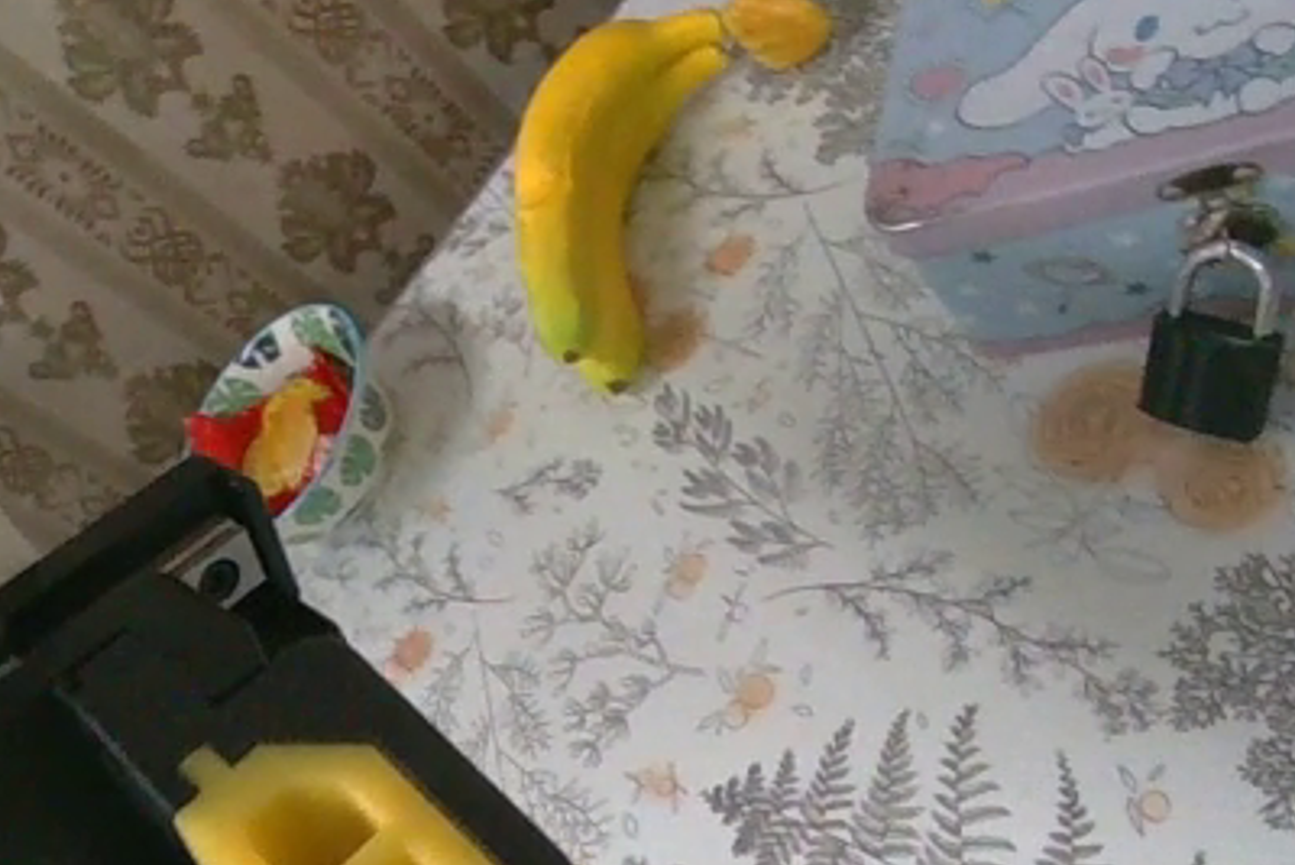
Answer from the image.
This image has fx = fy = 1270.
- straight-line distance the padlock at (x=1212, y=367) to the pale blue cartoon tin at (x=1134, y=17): 3.6 in.
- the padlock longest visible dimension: 1.9 in.
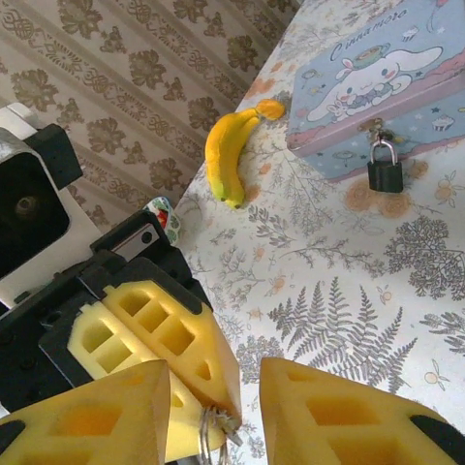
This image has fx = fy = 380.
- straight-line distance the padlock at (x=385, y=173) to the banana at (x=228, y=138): 10.6 in.
